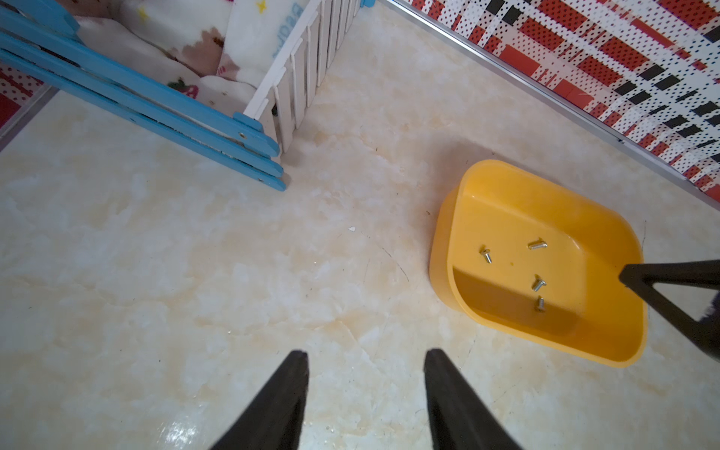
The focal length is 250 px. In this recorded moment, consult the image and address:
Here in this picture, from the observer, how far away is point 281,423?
70 millimetres

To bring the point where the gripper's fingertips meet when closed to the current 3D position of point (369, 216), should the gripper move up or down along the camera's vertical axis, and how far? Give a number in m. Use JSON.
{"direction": "up", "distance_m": 0.056}

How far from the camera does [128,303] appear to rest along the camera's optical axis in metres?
0.228

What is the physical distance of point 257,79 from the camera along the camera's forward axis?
0.862ft

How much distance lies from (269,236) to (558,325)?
36.9cm

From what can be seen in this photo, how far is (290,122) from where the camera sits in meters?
0.263

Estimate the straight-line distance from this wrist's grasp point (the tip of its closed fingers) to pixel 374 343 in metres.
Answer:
0.188

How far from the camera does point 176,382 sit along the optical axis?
22.3 cm

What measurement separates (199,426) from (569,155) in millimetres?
567

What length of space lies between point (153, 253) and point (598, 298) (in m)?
0.513

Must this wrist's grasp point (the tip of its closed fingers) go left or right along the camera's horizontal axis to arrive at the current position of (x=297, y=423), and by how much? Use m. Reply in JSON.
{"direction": "left", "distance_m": 0.023}

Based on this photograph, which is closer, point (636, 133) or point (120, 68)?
point (120, 68)

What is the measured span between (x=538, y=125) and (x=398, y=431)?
0.440 meters

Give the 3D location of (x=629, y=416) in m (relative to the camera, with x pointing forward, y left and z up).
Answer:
(0.321, -0.338, -0.233)

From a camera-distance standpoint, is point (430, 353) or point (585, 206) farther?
point (585, 206)

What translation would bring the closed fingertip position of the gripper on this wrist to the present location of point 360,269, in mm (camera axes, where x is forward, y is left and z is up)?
(188, 3, 1)

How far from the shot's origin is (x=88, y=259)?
228 mm

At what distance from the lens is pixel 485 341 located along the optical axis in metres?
0.298

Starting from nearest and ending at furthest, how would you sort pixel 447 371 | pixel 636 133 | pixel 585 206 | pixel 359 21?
1. pixel 447 371
2. pixel 585 206
3. pixel 359 21
4. pixel 636 133

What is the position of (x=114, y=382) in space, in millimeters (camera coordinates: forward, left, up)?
(214, 212, -127)

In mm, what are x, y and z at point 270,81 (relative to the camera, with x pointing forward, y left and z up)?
(197, 73, 102)

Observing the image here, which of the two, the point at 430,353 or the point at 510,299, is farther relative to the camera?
the point at 510,299

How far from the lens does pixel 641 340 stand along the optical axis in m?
0.269

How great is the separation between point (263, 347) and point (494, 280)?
27.3cm

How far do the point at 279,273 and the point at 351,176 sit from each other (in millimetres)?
132

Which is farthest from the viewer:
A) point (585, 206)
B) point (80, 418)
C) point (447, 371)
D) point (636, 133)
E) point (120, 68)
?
point (636, 133)

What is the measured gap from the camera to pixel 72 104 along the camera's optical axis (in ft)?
0.826
